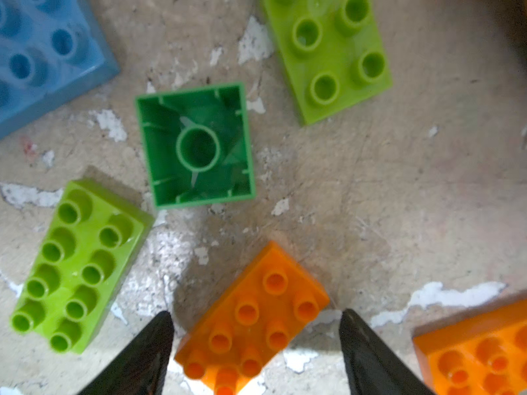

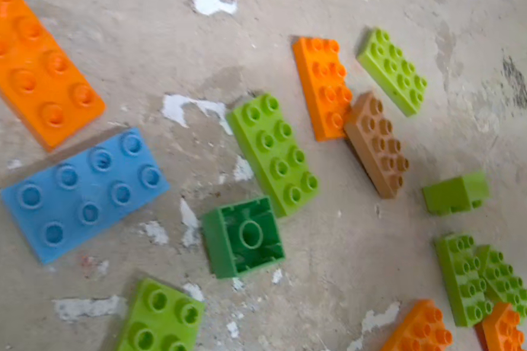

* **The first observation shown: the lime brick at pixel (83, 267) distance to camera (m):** 0.081
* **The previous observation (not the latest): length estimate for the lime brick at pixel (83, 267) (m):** 0.064
